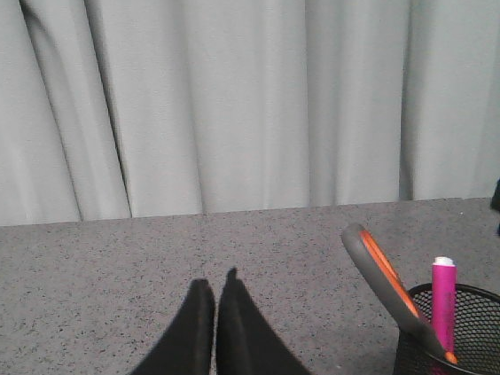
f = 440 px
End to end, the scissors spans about 9.6 cm.
